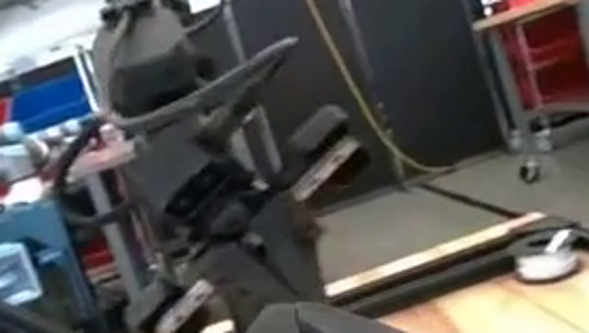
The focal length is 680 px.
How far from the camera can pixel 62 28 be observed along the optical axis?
206.47 inches

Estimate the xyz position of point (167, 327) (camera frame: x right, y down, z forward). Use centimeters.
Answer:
(-7.9, 9.9, 40.9)

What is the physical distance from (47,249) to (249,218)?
2.398m

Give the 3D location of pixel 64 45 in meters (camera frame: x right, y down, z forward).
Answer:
(-1.811, -0.945, 5.257)

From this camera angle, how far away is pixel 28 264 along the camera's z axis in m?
2.480

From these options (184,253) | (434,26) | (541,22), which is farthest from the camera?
(434,26)

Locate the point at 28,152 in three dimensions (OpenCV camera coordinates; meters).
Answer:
(-1.137, -0.059, 2.819)

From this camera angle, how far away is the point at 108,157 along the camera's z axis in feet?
9.032

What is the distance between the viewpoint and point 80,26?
17.290ft

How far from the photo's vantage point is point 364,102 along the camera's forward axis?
470.7 centimetres

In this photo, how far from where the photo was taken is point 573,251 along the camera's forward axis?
767mm

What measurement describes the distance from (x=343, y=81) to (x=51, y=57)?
90.94 inches

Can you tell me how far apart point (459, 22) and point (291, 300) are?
4.550 meters

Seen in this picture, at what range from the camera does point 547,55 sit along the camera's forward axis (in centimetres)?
421.0

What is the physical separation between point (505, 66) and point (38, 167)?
9.172 ft

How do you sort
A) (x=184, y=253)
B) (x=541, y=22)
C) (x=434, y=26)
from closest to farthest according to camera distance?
(x=184, y=253) < (x=541, y=22) < (x=434, y=26)

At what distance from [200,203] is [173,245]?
30 millimetres

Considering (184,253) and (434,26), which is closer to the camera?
(184,253)

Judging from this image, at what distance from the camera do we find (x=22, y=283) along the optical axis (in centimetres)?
247.3

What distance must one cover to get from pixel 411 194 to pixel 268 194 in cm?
420.6

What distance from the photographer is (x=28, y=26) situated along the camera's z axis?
5197mm
